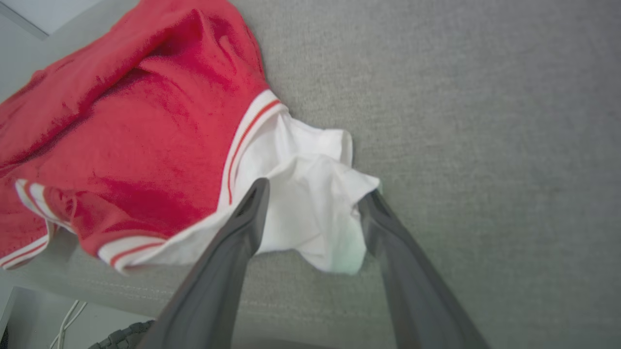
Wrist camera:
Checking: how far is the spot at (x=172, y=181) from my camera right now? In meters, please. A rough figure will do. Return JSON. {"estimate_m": 0.18}
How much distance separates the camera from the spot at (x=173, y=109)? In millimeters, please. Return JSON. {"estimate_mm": 192}
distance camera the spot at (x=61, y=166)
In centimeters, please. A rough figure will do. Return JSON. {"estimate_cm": 21}
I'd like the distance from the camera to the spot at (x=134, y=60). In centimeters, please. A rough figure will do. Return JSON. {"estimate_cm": 20}
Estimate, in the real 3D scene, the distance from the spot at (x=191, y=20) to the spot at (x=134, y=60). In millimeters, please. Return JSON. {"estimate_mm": 66}
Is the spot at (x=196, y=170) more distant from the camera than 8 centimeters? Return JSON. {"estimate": true}
